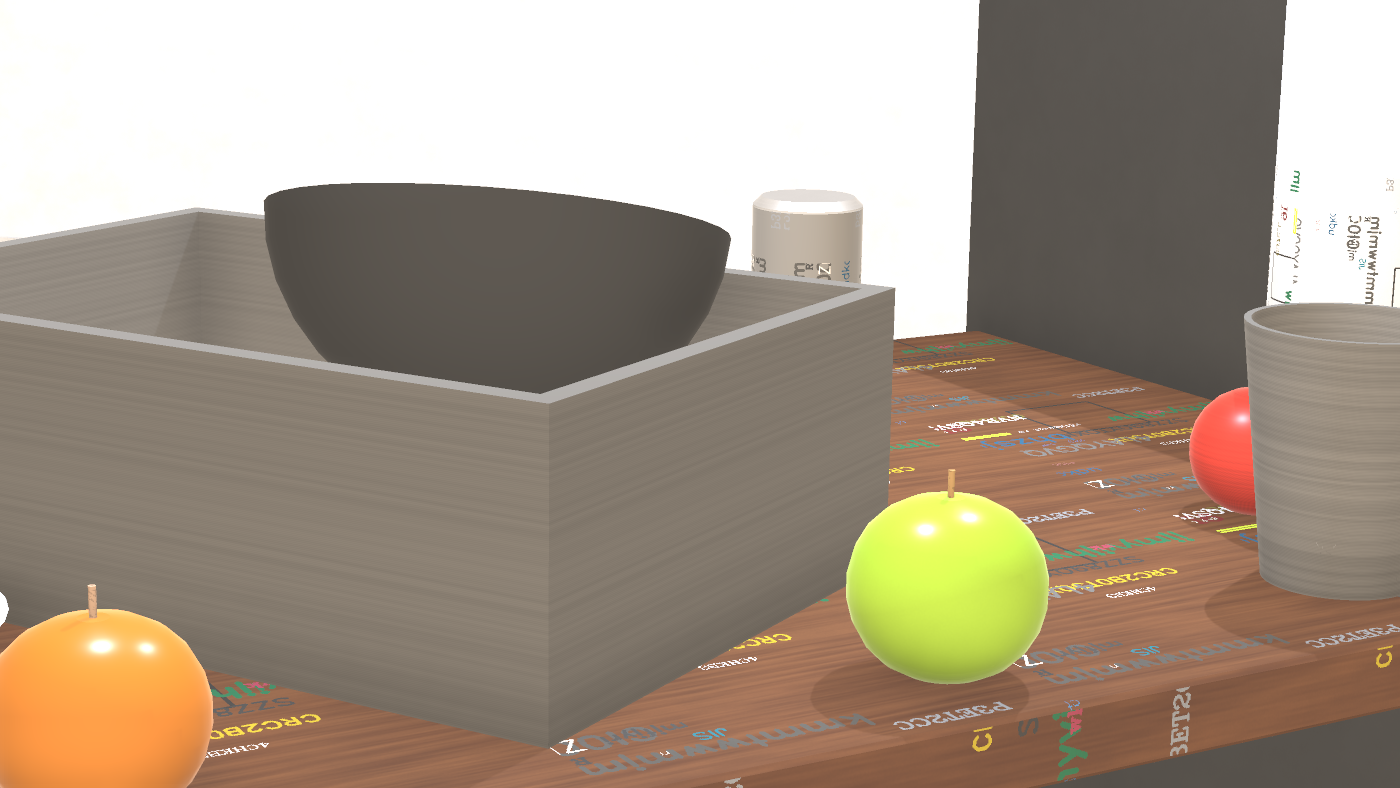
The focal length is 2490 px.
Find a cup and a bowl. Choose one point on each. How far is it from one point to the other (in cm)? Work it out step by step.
Cup: at (1326, 447), depth ~ 100.6 cm
Bowl: at (489, 280), depth ~ 92.5 cm
Gap in the image plane ~ 33.7 cm
Depth gap = 100.6 - 92.5 = 8.1 cm
Distance = sqrt(gap in the image plane**2 + depth gap**2) = sqrt(33.7**2 + 8.1**2) = 34.7 cm
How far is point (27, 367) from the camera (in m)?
0.936
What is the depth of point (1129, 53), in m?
1.417
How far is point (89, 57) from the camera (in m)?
3.562
